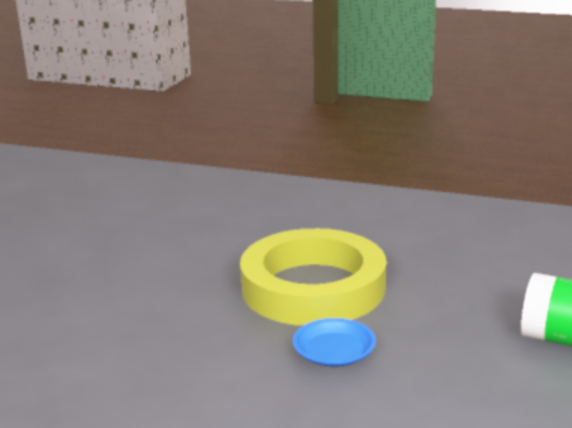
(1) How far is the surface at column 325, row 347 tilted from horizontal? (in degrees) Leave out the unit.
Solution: 0
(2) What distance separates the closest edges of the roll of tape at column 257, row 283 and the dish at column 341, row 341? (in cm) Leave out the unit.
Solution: 0.5
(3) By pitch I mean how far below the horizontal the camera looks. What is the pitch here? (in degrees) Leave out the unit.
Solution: 24
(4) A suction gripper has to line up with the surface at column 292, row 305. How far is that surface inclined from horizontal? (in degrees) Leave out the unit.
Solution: 90
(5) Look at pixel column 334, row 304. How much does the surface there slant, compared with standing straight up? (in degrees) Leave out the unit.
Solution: 0
